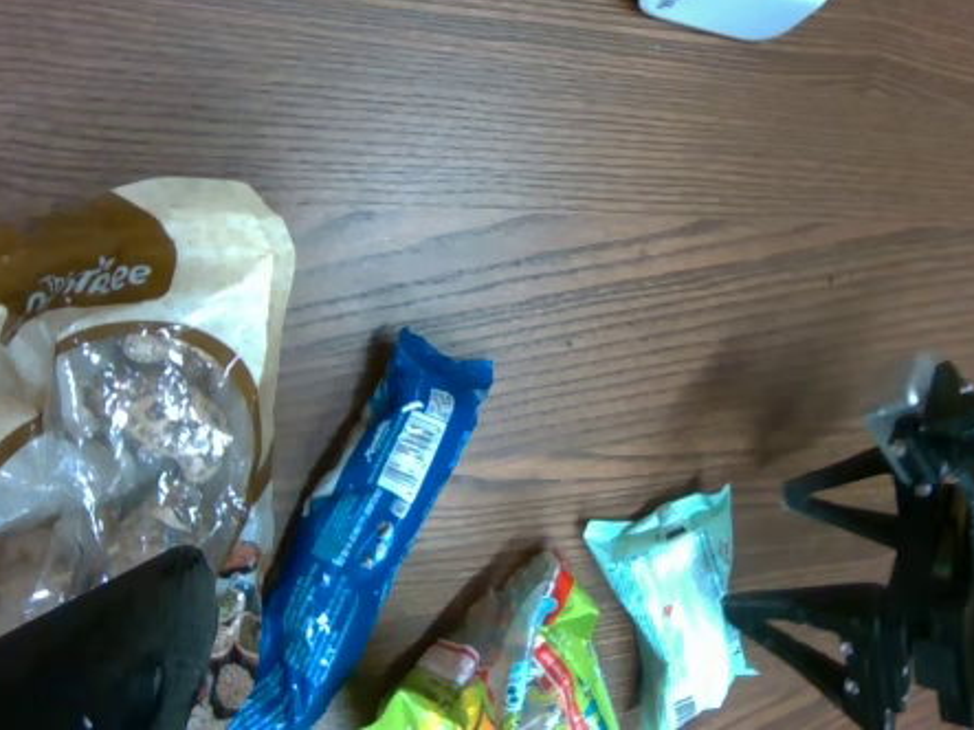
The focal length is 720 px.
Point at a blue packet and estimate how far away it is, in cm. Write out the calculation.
Location: (366, 511)
Edges: (302, 515), (399, 563)
Apparent span = √((399 - 302)² + (563 - 515)²) = 108 px
Physical span ≈ 4.5 cm
Distance from the camera = focal length × physical span / apparent span = 720 × 4.5 / 108 = 30.0 cm
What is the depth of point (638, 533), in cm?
37.0
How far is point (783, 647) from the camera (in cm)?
31.4
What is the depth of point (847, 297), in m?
0.43
